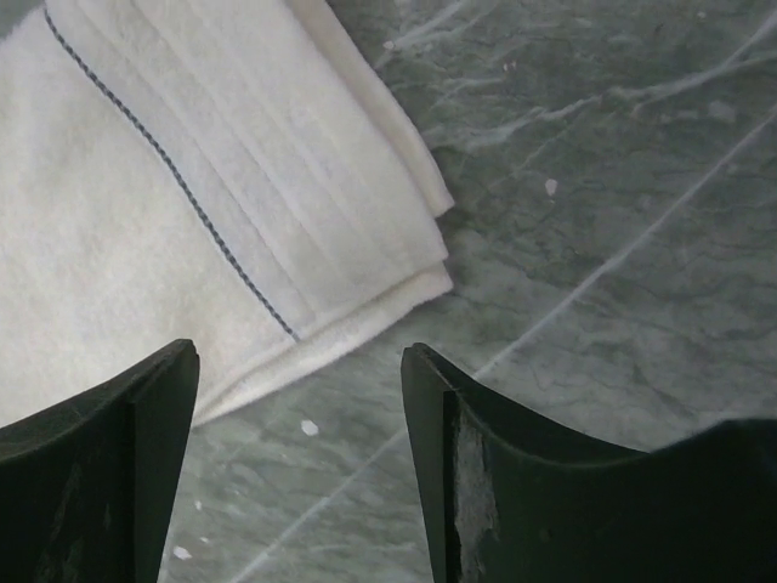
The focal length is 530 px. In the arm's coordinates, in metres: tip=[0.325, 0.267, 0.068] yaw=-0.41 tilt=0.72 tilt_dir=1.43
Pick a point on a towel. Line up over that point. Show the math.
Towel: at (164, 182)
Where the gripper would land: (331, 318)
Gap right in the image ~ -0.062 m
Gap up in the image ~ 0.048 m
Image right, in the arm's axes = (cos(yaw), sin(yaw)) = (cos(-0.41), sin(-0.41)) = (0.917, -0.399)
Image up, in the arm's axes = (-sin(yaw), cos(yaw)) = (0.399, 0.917)
Move = gap right * image right + gap up * image up = -0.062 * (0.917, -0.399) + 0.048 * (0.399, 0.917) = (-0.038, 0.069) m
New position = tip + move = (0.325, 0.267) + (-0.038, 0.069) = (0.287, 0.336) m
Length of the move = sqrt((-0.038)**2 + 0.069**2) = 0.079 m
Already lined up (within 0.02 m)? 0.079 >= 0.02, so no
